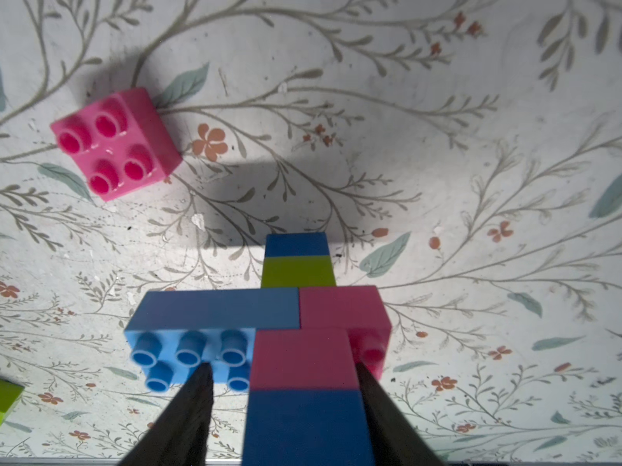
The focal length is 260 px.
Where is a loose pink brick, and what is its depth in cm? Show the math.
Location: (115, 143)
Edge pixels: (78, 166), (163, 124)
Apparent size = sqrt((163 - 78)^2 + (166 - 124)^2) = 95 px
True size: about 3.6 cm
Distance from the camera = focal length * true size / apparent size = 260 * 3.6 / 95 = 9.9 cm
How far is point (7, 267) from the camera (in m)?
0.154
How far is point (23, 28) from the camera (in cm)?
9.7
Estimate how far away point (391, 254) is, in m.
0.146
